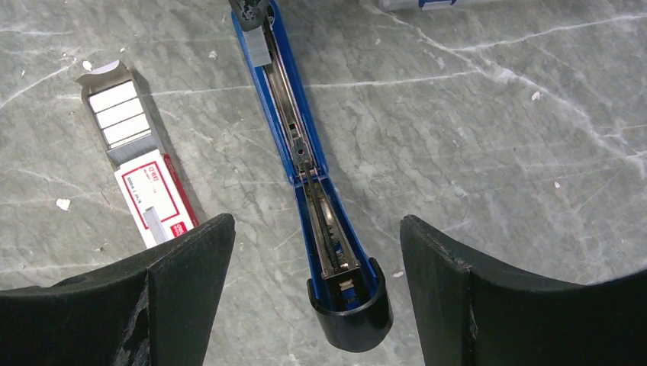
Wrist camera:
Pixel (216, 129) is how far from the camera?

about 257 mm

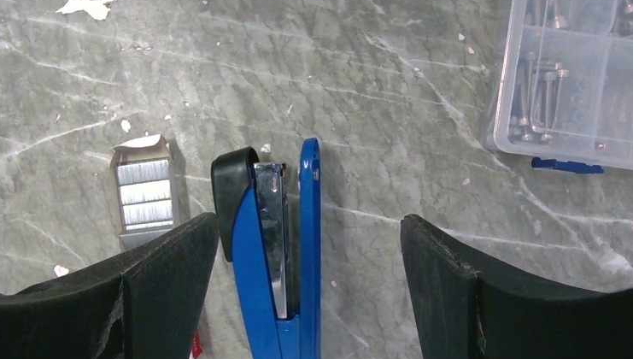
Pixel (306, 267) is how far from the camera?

about 216 mm

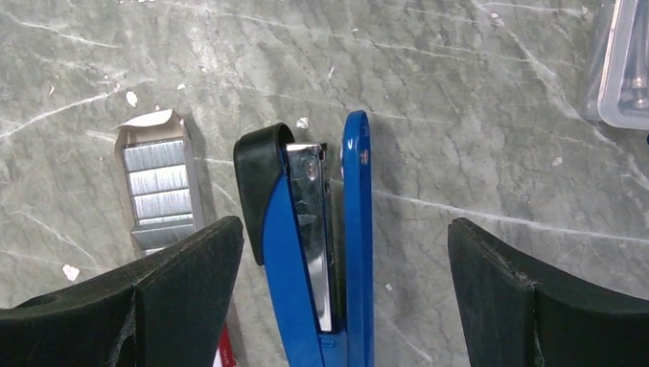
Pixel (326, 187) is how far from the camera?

about 202 mm

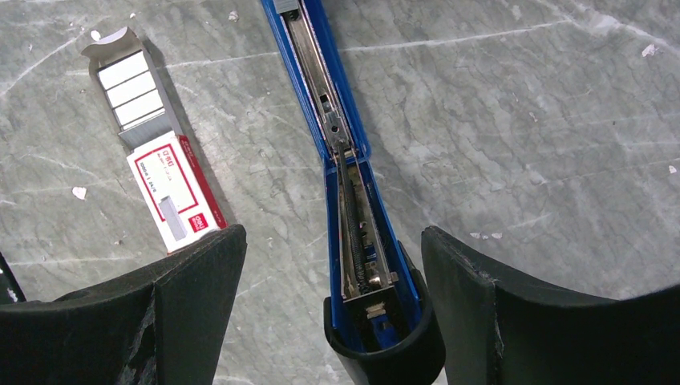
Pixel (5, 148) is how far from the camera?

about 240 mm

